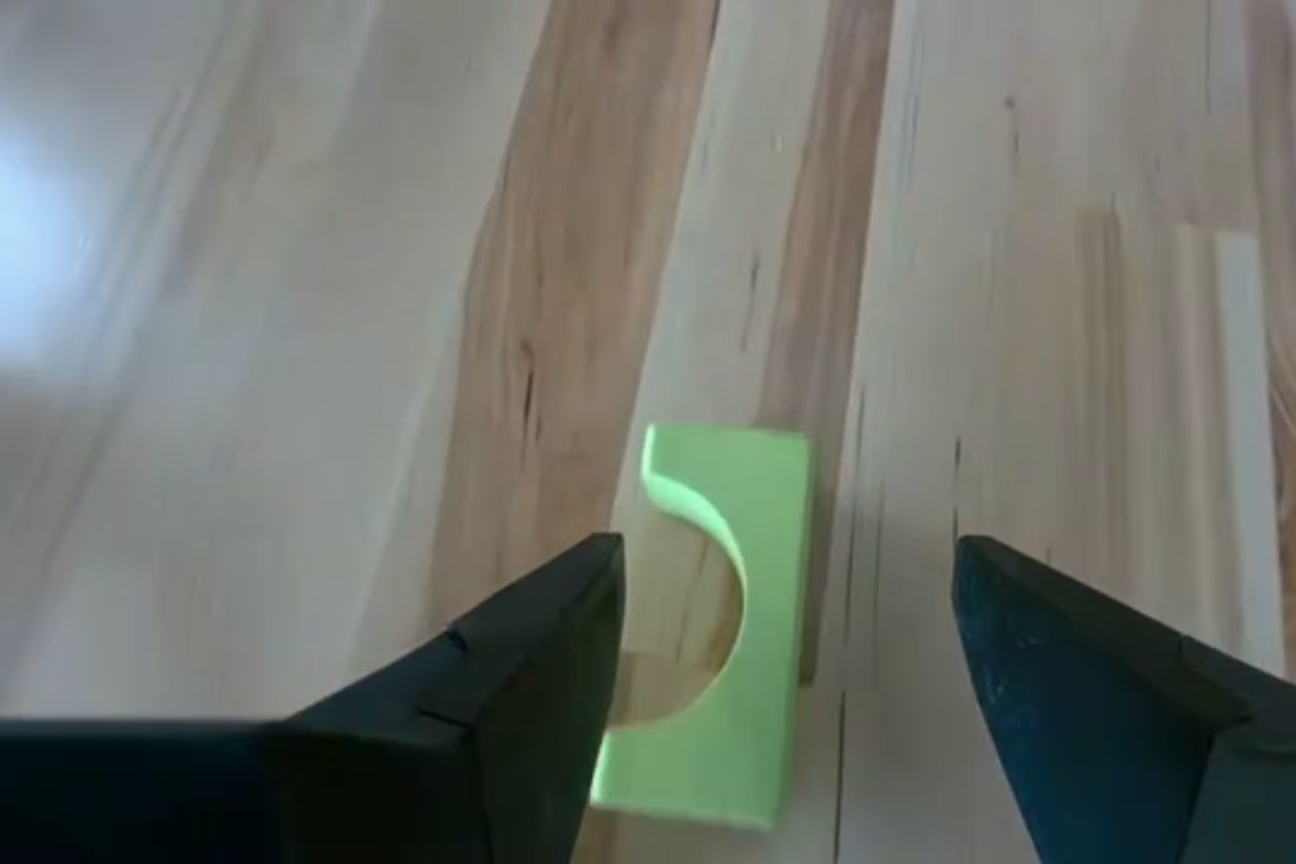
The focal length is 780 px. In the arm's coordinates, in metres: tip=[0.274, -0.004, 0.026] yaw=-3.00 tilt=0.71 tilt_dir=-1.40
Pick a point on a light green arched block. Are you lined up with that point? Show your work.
Light green arched block: pixel (692, 766)
Going straight down, the gripper lands at: (799, 591)
Offset right in the picture ≈ -0.017 m
Offset up in the picture ≈ -0.025 m
Picture right, in the arm's axes = (cos(yaw), sin(yaw)) = (cos(-3.00), sin(-3.00)) = (-0.990, -0.141)
Picture up, in the arm's axes = (-sin(yaw), cos(yaw)) = (0.141, -0.990)
Move = offset right * picture right + offset up * picture up = -0.017 * (-0.990, -0.141) + (-0.025) * (0.141, -0.990) = (0.013, 0.027) m
Target = tip + move = (0.274, -0.004) + (0.013, 0.027) = (0.287, 0.023) m
Distance to move = sqrt(0.013^2 + 0.027^2) = 0.030 m
Lined up (within 0.02 m)? 0.030 >= 0.02, so no
